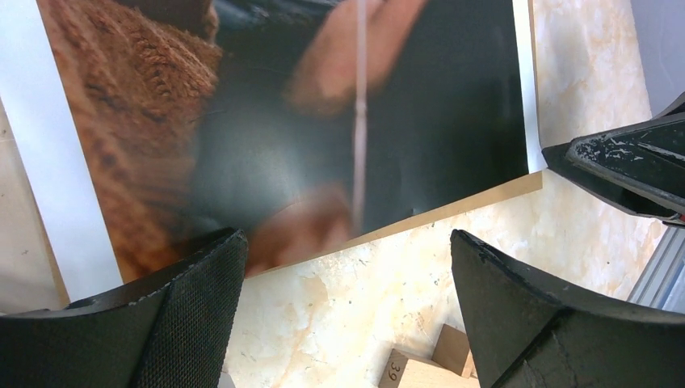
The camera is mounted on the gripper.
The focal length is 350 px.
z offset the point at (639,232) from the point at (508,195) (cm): 13.5
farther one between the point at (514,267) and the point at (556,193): point at (556,193)
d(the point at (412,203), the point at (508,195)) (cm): 9.6
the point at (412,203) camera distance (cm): 20.6
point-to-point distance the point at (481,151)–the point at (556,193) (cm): 11.2
